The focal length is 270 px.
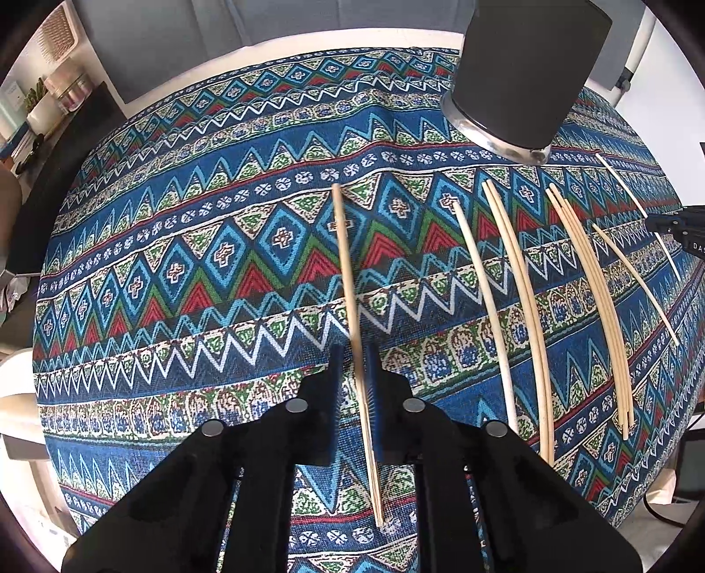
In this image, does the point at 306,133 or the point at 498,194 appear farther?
the point at 306,133

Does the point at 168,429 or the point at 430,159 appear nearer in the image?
the point at 168,429

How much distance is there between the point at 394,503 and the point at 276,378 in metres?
0.09

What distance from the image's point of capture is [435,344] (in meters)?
0.13

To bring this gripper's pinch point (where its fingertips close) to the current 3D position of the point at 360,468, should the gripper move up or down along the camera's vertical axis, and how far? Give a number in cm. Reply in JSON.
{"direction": "down", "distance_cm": 5.4}

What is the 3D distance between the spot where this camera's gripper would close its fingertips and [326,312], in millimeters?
27

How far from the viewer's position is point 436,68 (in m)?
0.23

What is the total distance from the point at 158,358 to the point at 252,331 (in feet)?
0.22

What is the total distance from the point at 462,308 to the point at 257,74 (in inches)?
12.40

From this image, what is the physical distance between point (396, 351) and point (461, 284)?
54 millimetres

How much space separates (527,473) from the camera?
0.154ft

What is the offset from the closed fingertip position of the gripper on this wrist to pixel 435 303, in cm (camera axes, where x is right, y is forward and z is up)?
(4.5, 1.0, 2.6)

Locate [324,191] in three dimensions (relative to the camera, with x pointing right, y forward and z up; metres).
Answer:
(-0.017, 0.166, 0.061)

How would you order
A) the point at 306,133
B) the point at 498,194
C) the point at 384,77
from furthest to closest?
the point at 384,77 > the point at 306,133 > the point at 498,194

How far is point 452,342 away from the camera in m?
0.13

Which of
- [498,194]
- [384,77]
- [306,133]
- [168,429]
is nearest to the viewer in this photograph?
[168,429]

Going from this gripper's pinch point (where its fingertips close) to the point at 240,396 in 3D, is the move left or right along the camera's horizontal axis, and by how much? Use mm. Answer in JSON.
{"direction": "left", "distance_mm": 57}

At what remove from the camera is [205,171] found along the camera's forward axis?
0.18 m

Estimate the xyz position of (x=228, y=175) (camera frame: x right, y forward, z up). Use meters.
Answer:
(-0.091, 0.174, 0.083)

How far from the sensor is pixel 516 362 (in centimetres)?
12.8

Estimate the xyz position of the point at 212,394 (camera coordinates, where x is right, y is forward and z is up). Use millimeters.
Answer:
(-74, 123, -57)

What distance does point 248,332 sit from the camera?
0.14 meters

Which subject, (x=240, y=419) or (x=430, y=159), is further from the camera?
(x=430, y=159)

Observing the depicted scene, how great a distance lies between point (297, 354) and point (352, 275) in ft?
0.16

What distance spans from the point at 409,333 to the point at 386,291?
0.03 meters

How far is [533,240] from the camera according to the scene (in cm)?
15.4

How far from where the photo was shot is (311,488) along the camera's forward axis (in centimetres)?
10.8
